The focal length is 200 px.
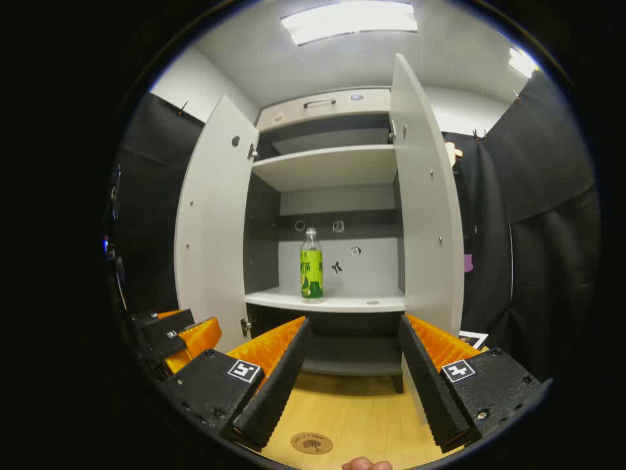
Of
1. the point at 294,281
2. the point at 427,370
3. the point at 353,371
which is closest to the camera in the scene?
the point at 427,370

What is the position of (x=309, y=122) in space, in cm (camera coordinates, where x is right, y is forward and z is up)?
(-3.7, 56.9, 44.3)

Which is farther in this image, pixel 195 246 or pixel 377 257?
pixel 377 257

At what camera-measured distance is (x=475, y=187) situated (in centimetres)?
75.2

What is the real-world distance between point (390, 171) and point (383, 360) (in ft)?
2.267

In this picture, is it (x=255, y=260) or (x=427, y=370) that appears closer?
(x=427, y=370)

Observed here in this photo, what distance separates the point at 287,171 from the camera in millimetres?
657

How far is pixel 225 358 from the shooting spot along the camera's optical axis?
72 millimetres

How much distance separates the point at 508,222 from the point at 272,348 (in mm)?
1258

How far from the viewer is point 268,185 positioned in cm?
74.2

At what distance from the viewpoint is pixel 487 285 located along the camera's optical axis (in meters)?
0.703

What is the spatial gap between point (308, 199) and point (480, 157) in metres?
1.042

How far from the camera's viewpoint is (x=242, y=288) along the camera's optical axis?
0.553 metres

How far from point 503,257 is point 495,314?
398 mm

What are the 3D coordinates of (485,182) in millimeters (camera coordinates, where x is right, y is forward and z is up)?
(927, 729, 375)

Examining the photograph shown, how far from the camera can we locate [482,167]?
73.1cm

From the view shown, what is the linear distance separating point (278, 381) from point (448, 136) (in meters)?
1.300

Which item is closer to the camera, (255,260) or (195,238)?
(195,238)

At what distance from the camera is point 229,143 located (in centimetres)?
45.5

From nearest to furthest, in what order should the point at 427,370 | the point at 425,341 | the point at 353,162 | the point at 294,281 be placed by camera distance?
the point at 427,370 → the point at 425,341 → the point at 353,162 → the point at 294,281

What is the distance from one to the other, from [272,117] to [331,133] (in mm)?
245

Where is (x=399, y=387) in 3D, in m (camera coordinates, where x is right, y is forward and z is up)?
(0.214, 0.342, -0.487)

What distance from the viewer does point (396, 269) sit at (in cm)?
72.0
